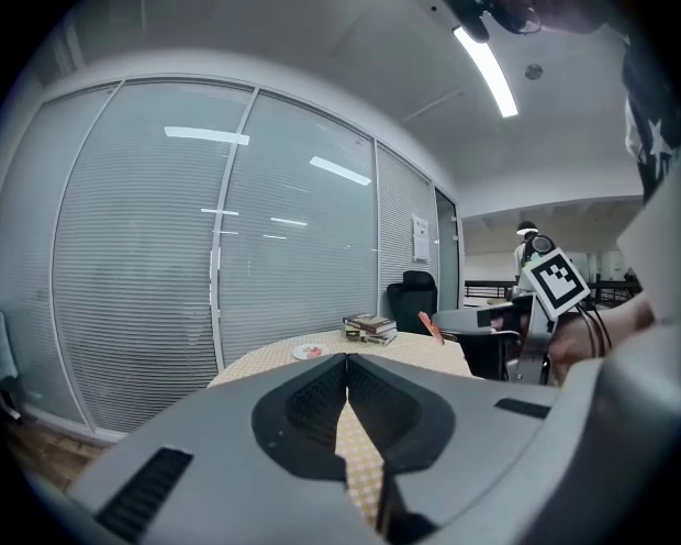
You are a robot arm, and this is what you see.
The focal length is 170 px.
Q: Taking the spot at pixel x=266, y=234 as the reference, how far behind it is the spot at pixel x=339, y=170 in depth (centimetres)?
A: 27.1 cm
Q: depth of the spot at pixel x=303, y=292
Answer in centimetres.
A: 96.9 cm
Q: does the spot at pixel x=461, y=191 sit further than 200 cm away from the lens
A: yep
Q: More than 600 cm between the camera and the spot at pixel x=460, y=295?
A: nope
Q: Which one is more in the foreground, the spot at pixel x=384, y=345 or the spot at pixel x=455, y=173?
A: the spot at pixel x=384, y=345
